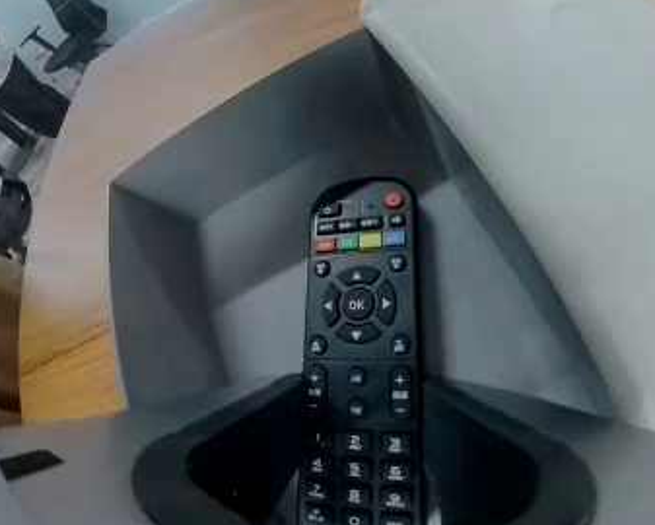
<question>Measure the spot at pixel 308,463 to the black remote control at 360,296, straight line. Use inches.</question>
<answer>2.5</answer>
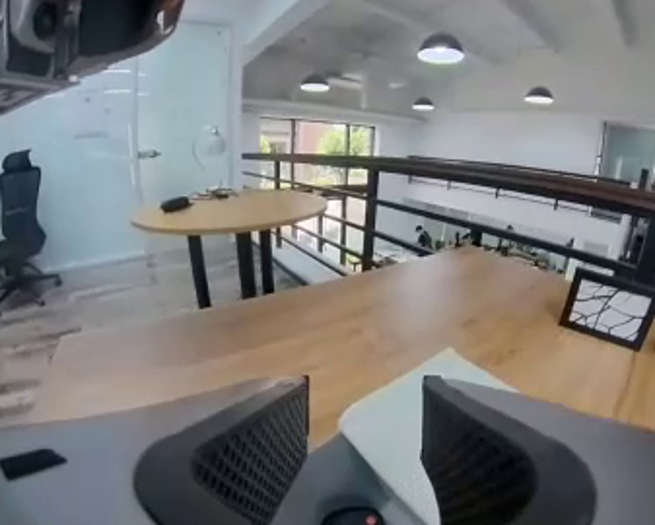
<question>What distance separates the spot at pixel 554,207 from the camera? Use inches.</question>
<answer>200.9</answer>
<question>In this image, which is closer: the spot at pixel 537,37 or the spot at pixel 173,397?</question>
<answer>spot at pixel 173,397</answer>
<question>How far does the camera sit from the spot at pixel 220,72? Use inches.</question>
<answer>100.9</answer>
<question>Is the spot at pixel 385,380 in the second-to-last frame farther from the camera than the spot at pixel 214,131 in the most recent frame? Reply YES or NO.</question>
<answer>NO.</answer>
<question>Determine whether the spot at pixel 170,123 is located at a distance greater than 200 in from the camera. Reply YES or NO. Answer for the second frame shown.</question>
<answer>NO.</answer>
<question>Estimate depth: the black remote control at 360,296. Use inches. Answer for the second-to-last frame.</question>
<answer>4.1</answer>
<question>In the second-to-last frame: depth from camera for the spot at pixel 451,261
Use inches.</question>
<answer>4.4</answer>
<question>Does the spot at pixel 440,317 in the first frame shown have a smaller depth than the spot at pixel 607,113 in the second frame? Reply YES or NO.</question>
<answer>YES.</answer>
